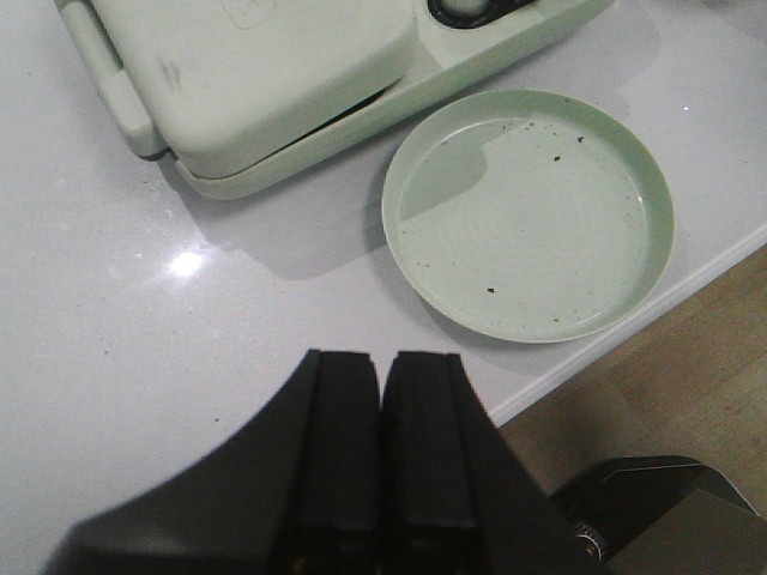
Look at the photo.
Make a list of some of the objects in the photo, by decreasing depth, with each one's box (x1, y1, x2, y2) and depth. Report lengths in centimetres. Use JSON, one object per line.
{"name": "light green plate", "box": [382, 91, 675, 343], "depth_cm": 39.4}
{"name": "light green electric griddle", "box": [56, 0, 610, 199], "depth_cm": 32.7}

